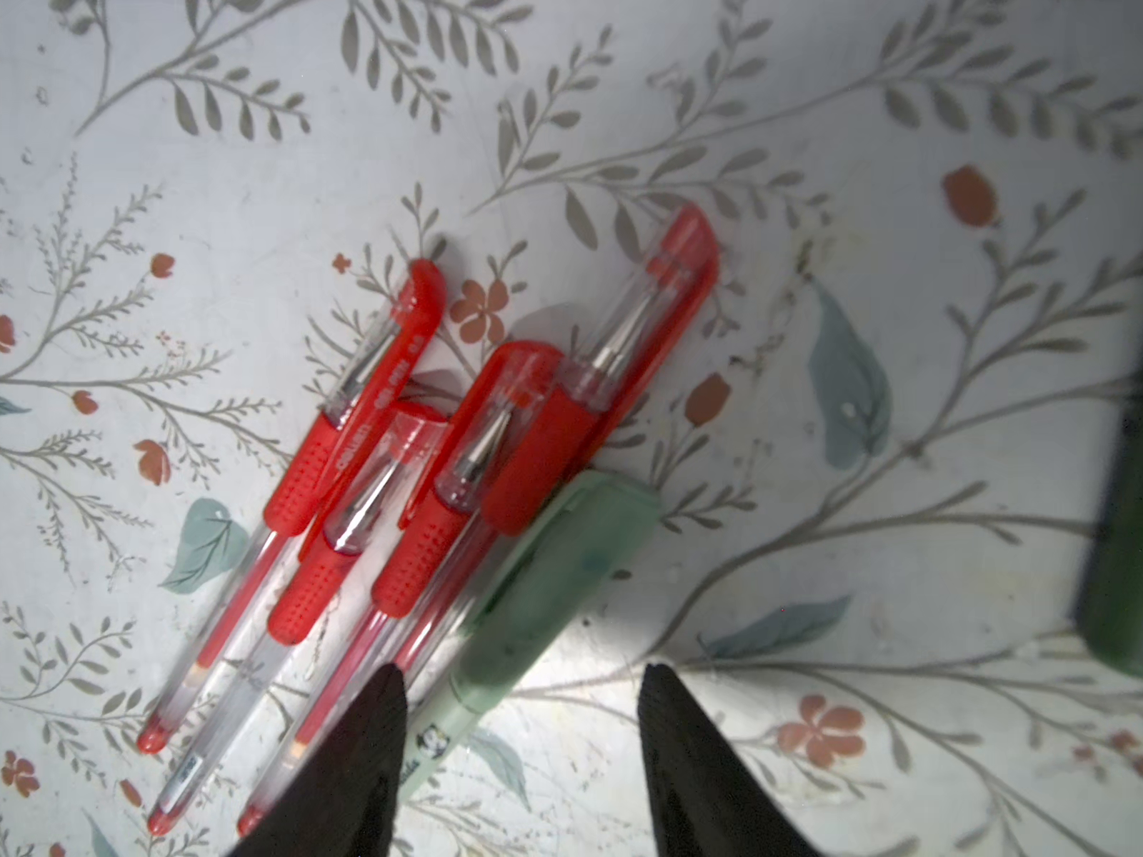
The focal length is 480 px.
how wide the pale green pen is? Roughly 1.7 centimeters
